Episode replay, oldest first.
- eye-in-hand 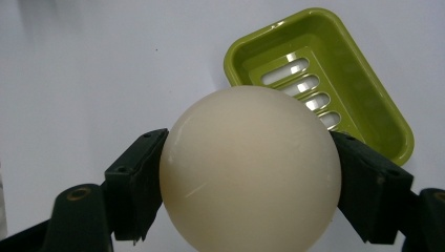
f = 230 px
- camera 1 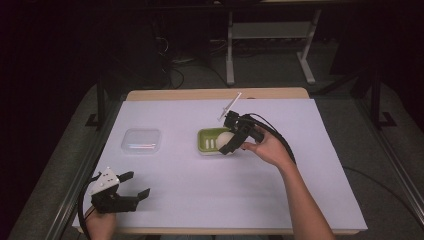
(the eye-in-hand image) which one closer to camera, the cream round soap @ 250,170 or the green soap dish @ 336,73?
the cream round soap
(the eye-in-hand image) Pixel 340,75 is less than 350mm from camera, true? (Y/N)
Y
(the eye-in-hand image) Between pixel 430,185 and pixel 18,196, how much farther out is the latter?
~36mm
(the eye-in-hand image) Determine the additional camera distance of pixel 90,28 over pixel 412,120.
~54mm
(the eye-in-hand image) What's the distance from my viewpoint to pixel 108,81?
~219mm
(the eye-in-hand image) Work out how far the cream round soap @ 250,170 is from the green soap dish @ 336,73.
~151mm
